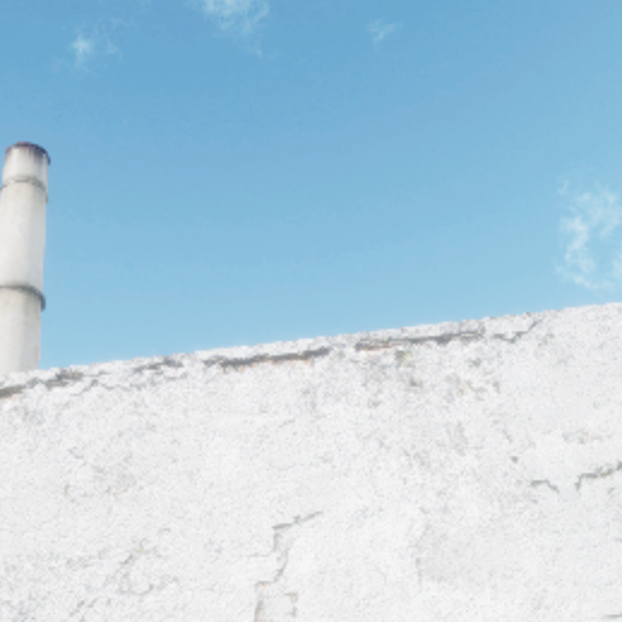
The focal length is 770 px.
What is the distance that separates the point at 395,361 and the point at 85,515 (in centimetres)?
282

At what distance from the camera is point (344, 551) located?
5.77 m

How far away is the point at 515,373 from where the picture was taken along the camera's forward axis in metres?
6.70

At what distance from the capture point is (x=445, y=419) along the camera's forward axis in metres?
6.42

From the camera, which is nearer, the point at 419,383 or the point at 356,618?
the point at 356,618

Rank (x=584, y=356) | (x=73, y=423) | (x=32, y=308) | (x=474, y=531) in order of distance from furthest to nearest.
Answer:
(x=32, y=308) → (x=584, y=356) → (x=73, y=423) → (x=474, y=531)

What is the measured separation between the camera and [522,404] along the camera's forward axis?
6.52 m

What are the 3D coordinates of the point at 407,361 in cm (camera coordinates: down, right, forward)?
(45, 85, 674)

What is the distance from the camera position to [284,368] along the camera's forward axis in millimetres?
6668

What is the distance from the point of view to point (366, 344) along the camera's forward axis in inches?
269

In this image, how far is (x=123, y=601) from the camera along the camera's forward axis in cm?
552

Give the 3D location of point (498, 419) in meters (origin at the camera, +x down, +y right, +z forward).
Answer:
(0.91, 1.57, 6.44)

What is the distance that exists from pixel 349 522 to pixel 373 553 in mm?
291

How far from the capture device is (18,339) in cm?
2953

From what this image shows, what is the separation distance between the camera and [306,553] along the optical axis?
5749 millimetres

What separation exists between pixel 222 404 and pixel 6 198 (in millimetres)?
30777

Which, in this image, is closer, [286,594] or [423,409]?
[286,594]

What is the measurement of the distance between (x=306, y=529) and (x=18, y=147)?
34.0m

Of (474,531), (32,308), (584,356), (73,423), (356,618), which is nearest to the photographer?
(356,618)

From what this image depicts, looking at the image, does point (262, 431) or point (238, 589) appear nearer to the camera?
point (238, 589)

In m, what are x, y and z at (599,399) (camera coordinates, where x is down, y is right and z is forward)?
(0.77, 2.47, 6.57)

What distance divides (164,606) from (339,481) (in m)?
1.58

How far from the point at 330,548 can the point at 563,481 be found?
6.36ft
